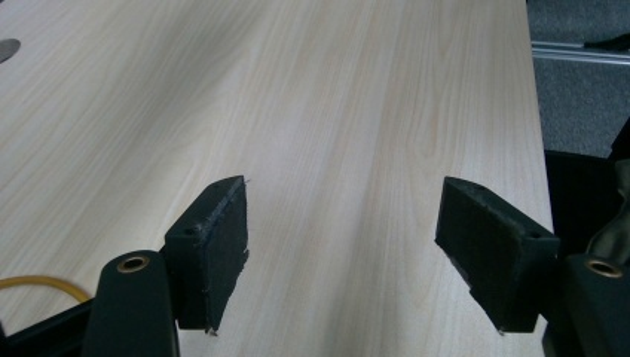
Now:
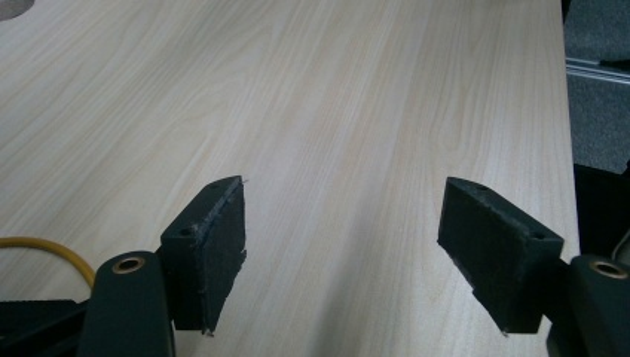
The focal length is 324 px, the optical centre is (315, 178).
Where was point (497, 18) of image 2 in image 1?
[465, 22]
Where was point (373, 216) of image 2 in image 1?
[356, 228]
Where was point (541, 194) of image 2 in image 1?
[516, 192]
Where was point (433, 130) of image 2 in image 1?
[409, 138]
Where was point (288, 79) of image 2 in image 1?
[268, 100]
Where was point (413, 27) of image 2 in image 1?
[385, 38]
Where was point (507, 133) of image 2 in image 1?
[480, 135]
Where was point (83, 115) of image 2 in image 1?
[75, 153]
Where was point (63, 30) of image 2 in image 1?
[49, 71]
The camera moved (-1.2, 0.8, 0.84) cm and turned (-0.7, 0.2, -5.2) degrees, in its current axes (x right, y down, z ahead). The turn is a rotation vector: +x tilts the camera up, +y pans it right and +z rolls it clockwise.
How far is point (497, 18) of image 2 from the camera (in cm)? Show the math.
Same point in image 1: (465, 22)
Lens distortion: small
Corrected for the turn = (465, 22) rotated by (0.7, -0.2, 5.2) degrees = (478, 32)
Disparity in x = 478 - 497 = -19 px
Pixels from centre = 478 - 315 = 163 px
Depth = (focal length * move right - pixels from centre * move ahead) / disparity = (324 * (-1.2) - 163 * 0.84) / (-19) = (-388.8 - 136.92) / (-19) = -525.72 / (-19) = 27.7 cm
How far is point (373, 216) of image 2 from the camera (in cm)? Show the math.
Same point in image 1: (356, 228)
Lens distortion: small
Corrected for the turn = (356, 228) rotated by (0.7, -0.2, 5.2) degrees = (350, 227)
Disparity in x = 350 - 373 = -23 px
Pixels from centre = 350 - 315 = 35 px
Depth = (focal length * move right - pixels from centre * move ahead) / disparity = (324 * (-1.2) - 35 * 0.84) / (-23) = (-388.8 - 29.4) / (-23) = -418.2 / (-23) = 18.2 cm
